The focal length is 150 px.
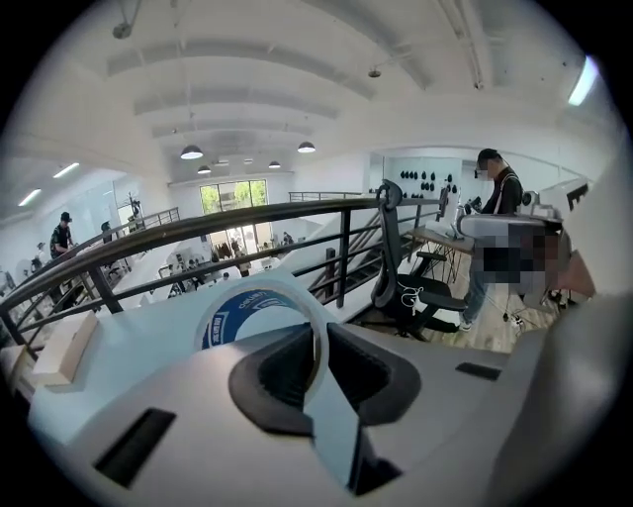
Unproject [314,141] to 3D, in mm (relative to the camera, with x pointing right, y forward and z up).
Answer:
(-95, 4989, 4335)

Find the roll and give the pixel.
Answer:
(259,286)

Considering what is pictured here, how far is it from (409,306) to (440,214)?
282.0 cm

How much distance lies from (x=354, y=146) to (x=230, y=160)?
4.625 metres

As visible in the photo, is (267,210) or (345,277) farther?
(345,277)

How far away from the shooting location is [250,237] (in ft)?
23.123

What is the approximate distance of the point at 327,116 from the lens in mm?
3681

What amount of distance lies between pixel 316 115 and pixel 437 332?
5661 mm

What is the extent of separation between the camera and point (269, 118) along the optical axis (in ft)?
11.673

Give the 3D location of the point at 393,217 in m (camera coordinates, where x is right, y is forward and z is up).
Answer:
(0.457, 0.820, 0.212)

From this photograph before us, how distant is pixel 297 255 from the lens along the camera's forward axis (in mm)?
2562

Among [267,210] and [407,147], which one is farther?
[407,147]

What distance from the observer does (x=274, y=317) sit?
0.411 metres

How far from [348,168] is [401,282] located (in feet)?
15.202

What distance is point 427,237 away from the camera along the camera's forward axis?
3.702 ft

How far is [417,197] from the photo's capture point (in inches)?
173.30

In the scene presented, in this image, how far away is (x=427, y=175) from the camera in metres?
3.902

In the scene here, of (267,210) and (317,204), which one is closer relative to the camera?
(267,210)
